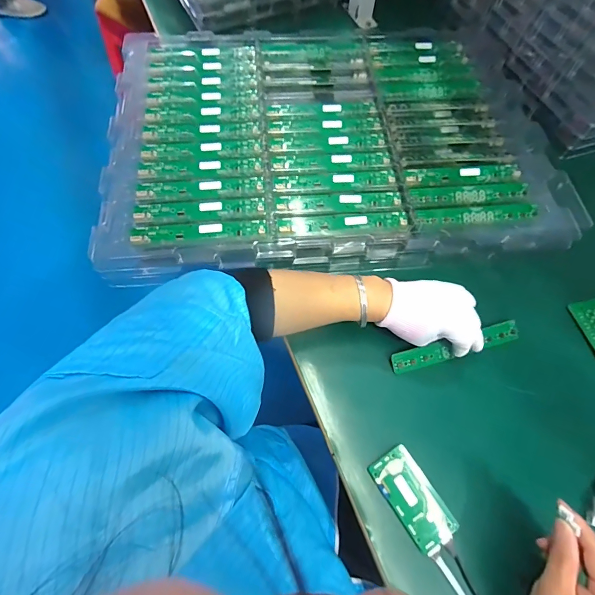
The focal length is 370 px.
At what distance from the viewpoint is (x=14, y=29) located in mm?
1917

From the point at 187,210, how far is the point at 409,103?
0.404 metres

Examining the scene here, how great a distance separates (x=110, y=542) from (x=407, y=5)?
106.6cm

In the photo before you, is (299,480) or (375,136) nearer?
(299,480)

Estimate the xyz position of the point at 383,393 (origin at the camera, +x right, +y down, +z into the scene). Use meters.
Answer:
(0.107, 0.119, 0.472)

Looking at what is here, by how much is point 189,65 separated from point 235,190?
0.916 ft

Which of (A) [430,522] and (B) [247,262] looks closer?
(A) [430,522]

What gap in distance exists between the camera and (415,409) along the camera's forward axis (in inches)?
18.38

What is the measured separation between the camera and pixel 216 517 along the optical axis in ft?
0.671

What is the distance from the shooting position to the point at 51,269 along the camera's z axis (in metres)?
1.661

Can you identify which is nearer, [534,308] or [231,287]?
[231,287]

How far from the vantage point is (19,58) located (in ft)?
6.548

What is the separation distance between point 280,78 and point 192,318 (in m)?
0.500

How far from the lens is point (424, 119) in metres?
0.602

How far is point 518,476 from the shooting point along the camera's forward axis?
43.9 cm

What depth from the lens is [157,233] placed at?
48.8 centimetres

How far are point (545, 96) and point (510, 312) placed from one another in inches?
15.76

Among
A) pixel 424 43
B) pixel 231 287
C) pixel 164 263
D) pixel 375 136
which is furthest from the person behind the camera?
pixel 424 43

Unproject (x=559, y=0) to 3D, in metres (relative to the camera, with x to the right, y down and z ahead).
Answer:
(0.403, -0.457, 0.561)

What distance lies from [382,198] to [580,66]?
0.386m

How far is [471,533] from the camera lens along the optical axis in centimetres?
40.8

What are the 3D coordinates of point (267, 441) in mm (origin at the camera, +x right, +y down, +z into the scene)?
(-46, 221, 582)

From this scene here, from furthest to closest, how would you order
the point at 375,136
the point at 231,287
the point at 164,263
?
the point at 375,136
the point at 164,263
the point at 231,287
